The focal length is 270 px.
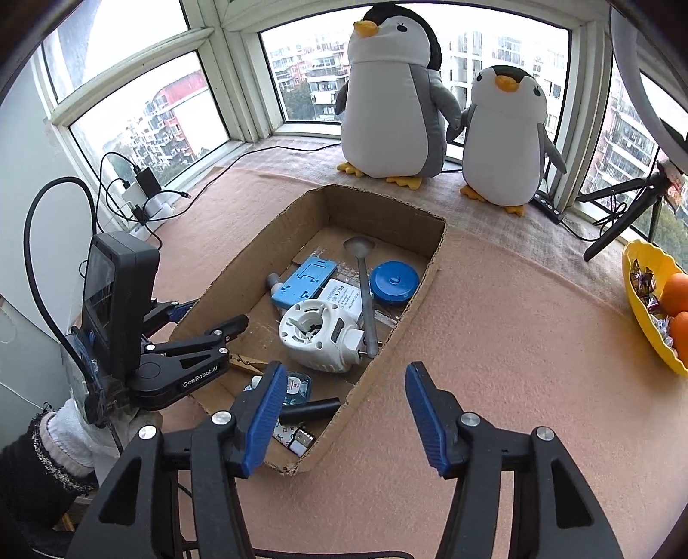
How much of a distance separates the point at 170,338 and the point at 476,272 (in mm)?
330

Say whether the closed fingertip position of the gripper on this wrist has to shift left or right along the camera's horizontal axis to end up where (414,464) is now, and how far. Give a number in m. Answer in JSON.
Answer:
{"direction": "right", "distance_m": 0.056}

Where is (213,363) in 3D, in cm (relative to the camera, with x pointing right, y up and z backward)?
(-9.7, -4.8, -17.6)

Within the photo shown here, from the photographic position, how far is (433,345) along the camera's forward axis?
0.792 feet

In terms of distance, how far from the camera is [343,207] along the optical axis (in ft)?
1.033

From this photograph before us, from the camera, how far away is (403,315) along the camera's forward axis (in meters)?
0.194

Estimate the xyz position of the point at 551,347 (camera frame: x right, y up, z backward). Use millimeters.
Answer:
(216, -51, -214)

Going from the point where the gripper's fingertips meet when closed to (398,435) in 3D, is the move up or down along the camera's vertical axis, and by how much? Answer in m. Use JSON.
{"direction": "down", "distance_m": 0.080}

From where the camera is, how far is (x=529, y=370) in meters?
0.208

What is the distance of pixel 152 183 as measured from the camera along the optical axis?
41.8 cm

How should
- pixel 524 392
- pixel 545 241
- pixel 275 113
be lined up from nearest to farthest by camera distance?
1. pixel 524 392
2. pixel 545 241
3. pixel 275 113

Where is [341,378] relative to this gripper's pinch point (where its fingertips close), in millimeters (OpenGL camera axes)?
(-5, -35, -101)

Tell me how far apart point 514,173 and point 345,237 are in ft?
0.823

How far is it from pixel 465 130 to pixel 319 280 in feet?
1.007

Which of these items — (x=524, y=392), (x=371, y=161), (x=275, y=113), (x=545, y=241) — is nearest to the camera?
(x=524, y=392)

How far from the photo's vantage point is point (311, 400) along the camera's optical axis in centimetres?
22.2

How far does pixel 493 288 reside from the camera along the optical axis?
26.4 centimetres

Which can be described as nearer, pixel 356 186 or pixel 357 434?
pixel 357 434

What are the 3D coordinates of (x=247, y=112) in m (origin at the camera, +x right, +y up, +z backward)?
(-0.255, 0.487, -0.534)

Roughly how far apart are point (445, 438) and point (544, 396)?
0.213 meters

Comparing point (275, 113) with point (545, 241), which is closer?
point (545, 241)

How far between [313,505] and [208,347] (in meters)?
0.162

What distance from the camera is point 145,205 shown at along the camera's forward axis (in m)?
0.415

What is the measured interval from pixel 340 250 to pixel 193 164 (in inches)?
21.18

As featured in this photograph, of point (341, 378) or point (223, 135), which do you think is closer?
point (341, 378)

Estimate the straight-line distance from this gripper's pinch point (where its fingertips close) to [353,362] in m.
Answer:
0.088

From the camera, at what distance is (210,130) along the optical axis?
534 mm
